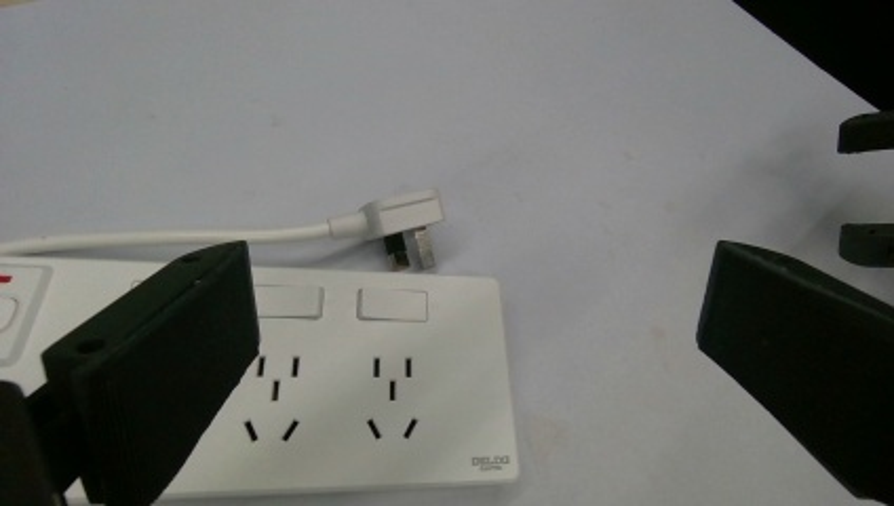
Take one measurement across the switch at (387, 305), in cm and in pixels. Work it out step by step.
Physical size ≈ 2.8 cm
Edge pixels: (359, 305), (426, 305)
Apparent size = 426 − 359 = 67 px
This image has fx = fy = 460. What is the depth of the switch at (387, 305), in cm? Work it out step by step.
Depth = focal length × physical size / apparent size = 460 × 2.8 / 67 = 19.2 cm
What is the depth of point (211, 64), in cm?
26.7
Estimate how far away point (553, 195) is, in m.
0.27
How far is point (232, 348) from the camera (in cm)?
8.2
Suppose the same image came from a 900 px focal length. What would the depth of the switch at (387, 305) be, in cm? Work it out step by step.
Depth = focal length × physical size / apparent size = 900 × 2.8 / 67 = 37.6 cm
